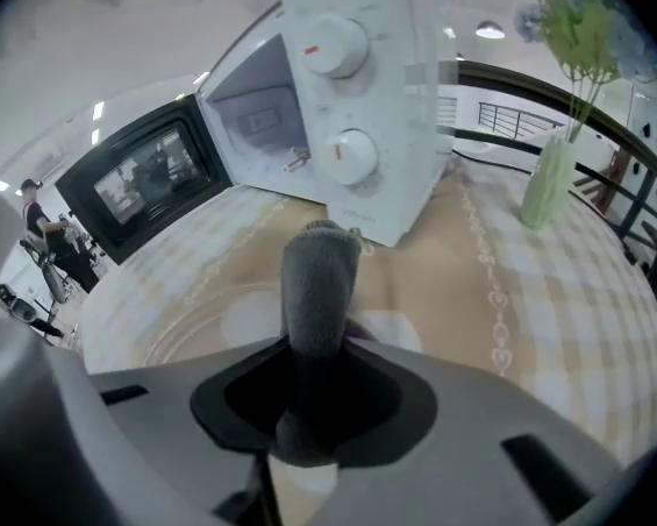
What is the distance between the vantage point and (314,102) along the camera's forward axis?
10.2 centimetres

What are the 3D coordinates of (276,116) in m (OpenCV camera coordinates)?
(-0.140, -0.406, 0.381)

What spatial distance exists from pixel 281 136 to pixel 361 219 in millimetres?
429

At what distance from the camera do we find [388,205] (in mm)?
135

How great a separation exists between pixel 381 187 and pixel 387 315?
0.10m

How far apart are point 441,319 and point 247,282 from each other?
190 millimetres

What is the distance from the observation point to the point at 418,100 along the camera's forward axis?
0.08 meters

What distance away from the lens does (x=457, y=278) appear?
0.15 meters

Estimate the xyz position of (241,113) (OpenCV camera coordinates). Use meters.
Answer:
(-0.207, -0.363, 0.309)

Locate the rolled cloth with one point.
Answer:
(319, 277)

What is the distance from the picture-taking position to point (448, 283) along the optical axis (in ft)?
0.48

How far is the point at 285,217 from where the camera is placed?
25.9 centimetres

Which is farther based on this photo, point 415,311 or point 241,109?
point 241,109

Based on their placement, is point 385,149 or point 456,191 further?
point 456,191

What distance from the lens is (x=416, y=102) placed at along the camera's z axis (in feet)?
0.27

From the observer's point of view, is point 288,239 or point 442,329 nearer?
point 442,329

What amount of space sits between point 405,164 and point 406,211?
1.78 inches

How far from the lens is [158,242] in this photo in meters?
0.28
